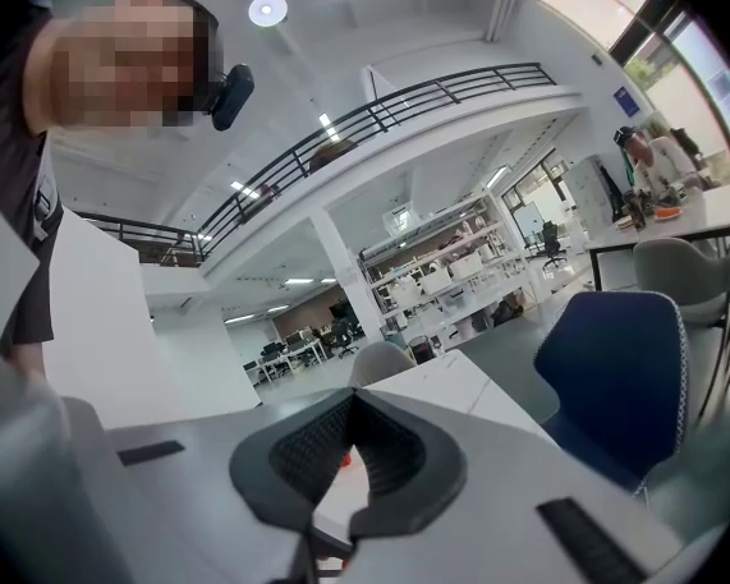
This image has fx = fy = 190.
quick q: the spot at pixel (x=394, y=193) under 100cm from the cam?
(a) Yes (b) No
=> b
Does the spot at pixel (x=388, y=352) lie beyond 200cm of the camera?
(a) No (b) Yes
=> a
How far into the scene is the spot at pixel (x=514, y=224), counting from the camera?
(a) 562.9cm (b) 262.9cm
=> a
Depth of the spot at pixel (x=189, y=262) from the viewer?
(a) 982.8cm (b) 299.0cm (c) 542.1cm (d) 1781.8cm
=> b
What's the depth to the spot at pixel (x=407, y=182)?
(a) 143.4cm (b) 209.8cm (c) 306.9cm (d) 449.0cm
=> c
